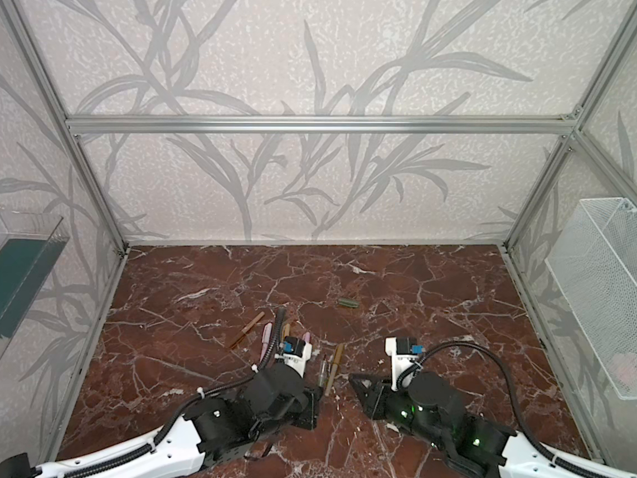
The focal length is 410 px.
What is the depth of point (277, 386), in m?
0.559
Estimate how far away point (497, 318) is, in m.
1.068
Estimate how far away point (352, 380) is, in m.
0.768
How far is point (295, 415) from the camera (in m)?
0.666
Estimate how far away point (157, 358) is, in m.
0.992
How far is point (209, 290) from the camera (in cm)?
113.1
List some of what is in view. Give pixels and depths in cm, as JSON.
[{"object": "brown pen", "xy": [258, 317], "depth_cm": 107.1}]
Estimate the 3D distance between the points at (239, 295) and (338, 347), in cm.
30.7
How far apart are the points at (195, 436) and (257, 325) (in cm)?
53.7
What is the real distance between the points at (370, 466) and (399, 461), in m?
0.060
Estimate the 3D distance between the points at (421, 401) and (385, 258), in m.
0.680
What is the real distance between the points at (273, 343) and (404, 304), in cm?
61.7
